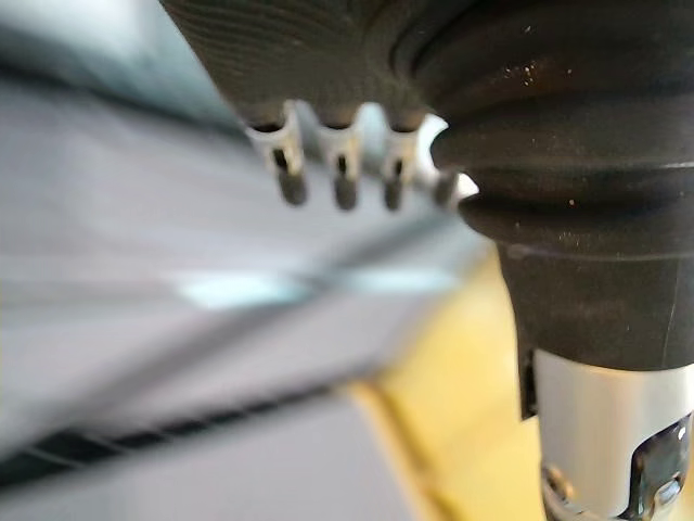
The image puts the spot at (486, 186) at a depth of 7.2 centimeters.
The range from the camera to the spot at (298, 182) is 16.7 centimeters.
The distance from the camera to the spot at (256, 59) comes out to 7.7 centimeters.
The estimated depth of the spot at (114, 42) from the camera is 17.8 centimeters.
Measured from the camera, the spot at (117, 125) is 21.2 centimeters away.
